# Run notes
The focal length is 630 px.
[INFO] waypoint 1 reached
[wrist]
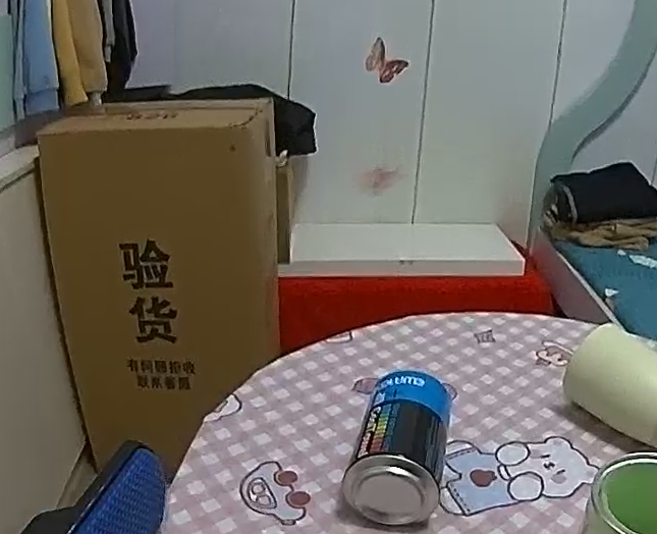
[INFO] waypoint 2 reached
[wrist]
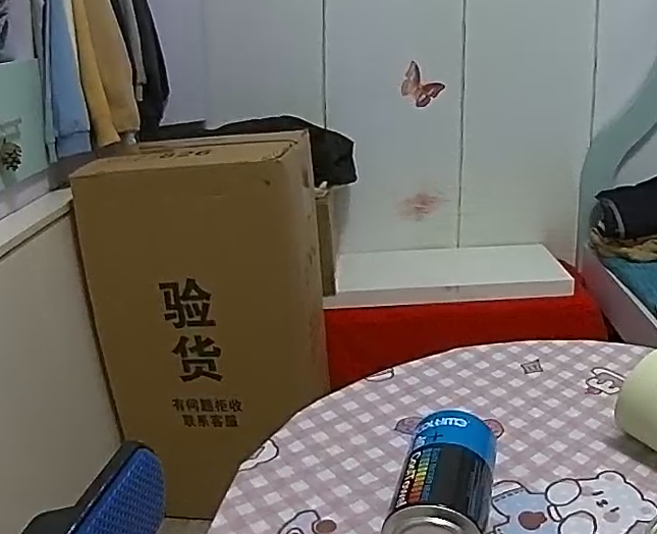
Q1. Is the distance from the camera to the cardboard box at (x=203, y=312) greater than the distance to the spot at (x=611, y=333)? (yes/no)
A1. no

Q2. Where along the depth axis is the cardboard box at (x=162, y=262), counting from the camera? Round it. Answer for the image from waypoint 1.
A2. 4 ft

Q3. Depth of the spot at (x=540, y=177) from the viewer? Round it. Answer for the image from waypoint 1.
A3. 6 ft

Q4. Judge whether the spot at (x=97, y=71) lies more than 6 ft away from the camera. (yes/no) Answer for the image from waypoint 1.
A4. no

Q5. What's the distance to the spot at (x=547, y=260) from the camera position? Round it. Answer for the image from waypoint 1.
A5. 6 ft

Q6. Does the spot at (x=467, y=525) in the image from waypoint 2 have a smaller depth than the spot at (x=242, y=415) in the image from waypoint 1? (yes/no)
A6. yes

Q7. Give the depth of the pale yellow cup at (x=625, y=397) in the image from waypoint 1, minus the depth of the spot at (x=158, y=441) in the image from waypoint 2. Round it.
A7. -3 ft

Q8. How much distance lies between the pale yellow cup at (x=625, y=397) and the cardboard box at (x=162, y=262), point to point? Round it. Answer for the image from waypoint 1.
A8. 3 ft

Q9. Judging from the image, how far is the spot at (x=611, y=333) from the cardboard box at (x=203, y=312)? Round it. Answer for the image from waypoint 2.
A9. 4 ft

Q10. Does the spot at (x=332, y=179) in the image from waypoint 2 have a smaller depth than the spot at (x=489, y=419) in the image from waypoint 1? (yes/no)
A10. no

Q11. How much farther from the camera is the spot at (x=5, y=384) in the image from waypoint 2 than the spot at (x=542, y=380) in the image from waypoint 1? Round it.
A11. 1 ft

